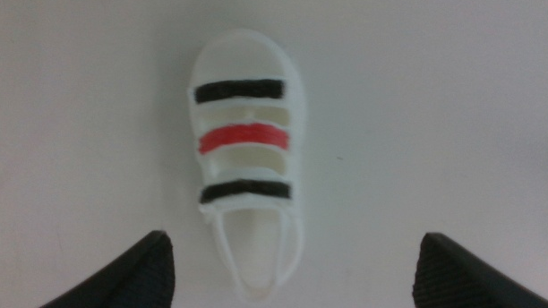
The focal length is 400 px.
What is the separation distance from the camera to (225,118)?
0.657 feet

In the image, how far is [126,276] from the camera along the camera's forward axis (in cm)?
8.9

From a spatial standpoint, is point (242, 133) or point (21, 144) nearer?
point (242, 133)

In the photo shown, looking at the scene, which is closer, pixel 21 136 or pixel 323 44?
pixel 323 44

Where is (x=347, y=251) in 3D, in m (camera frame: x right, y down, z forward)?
(0.042, 0.055, 0.229)

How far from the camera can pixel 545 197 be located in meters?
0.21

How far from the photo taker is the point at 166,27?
0.21 meters

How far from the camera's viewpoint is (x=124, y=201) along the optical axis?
23.3cm

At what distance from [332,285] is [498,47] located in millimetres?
153

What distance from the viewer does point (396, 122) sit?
8.37 inches

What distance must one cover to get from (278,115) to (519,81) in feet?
0.40

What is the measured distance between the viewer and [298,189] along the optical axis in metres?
0.22

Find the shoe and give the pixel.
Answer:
(246, 185)

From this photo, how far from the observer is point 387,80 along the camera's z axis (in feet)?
0.69

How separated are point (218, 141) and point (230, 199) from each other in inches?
1.16

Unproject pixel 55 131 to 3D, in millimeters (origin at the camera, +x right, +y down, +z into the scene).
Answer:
(-123, -13, 228)

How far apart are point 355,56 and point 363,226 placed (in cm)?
9.2
